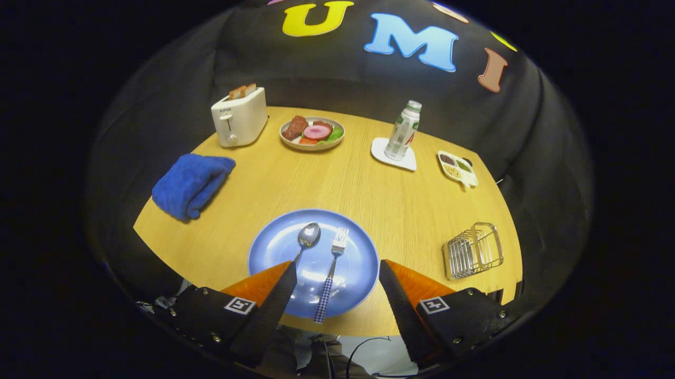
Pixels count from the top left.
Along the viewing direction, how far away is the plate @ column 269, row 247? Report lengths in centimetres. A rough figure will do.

26 cm

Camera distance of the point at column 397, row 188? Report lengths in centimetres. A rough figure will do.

41 cm

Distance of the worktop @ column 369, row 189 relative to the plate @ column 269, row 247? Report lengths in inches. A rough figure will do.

10 in

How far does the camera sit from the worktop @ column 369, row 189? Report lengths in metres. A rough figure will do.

0.40 m

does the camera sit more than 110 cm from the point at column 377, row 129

No

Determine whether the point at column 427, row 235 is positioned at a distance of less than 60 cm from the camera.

Yes

